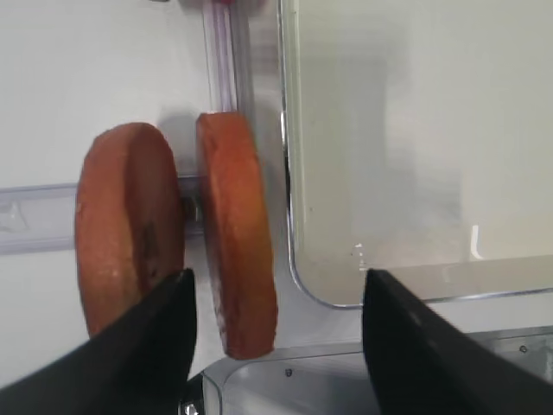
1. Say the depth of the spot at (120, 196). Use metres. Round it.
0.13
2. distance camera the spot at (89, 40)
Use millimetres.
206
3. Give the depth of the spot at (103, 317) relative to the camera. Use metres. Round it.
0.13
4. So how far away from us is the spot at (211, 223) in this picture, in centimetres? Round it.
15
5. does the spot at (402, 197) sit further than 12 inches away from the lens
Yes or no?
no
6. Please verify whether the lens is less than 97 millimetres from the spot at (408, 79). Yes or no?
no
